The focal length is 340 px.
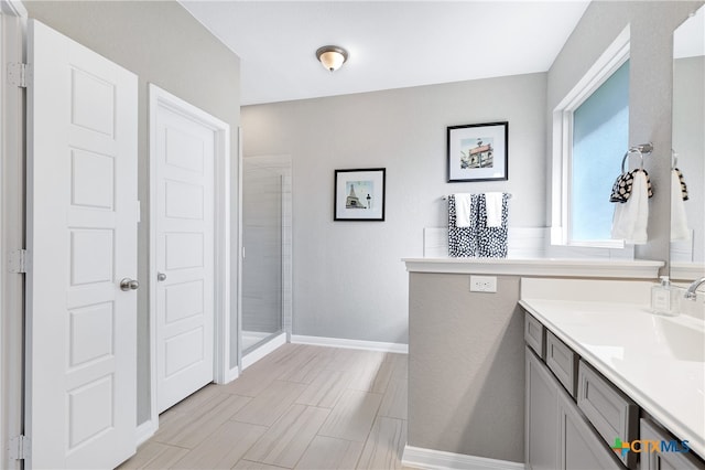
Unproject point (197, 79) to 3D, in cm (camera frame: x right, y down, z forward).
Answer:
(-111, -111, 247)

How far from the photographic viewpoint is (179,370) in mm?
2404

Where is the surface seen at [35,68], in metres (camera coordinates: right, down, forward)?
(-1.28, -0.67, 1.40)

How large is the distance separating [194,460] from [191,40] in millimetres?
2614

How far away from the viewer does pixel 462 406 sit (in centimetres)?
171

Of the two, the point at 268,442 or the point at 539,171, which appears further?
the point at 539,171

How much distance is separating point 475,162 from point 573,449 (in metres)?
2.68

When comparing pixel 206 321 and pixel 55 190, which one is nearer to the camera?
pixel 55 190

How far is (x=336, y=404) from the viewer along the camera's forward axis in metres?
2.43

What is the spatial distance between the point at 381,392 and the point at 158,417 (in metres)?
1.51

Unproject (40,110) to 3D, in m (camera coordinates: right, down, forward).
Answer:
(-1.27, -0.51, 1.41)

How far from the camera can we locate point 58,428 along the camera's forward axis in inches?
58.4

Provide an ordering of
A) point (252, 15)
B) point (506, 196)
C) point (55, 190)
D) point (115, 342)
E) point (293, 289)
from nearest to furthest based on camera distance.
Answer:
1. point (55, 190)
2. point (115, 342)
3. point (252, 15)
4. point (506, 196)
5. point (293, 289)

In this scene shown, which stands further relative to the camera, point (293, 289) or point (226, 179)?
point (293, 289)

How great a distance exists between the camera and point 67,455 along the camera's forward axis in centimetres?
151

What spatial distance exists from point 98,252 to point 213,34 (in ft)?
6.07

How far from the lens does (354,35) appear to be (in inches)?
102

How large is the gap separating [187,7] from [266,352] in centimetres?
293

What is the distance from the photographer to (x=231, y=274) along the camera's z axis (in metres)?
2.87

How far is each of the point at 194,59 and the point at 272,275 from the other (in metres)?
2.18

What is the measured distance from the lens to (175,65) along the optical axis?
88.8 inches

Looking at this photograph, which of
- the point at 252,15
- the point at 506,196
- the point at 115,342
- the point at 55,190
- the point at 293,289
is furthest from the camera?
the point at 293,289

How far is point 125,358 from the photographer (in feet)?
5.91
